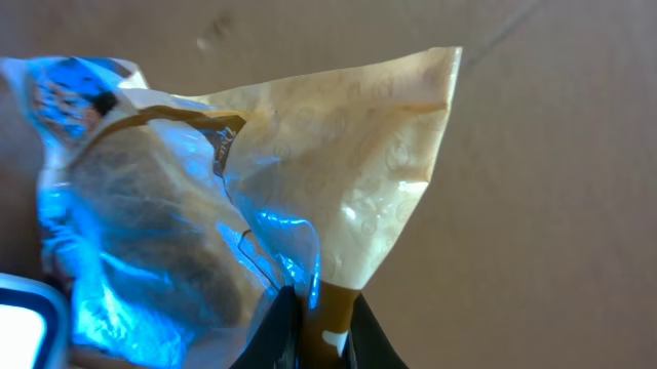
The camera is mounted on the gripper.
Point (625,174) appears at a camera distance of 9.0 inches.
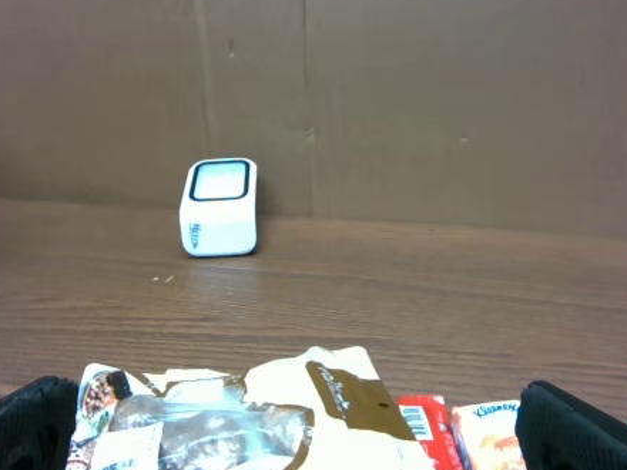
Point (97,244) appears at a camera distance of 23.8 inches.
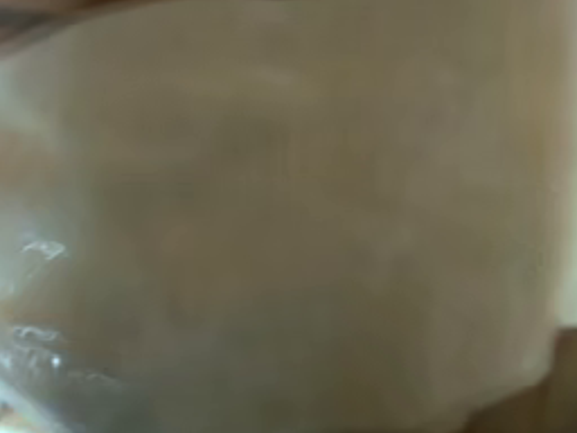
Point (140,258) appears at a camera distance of 3.4 inches.
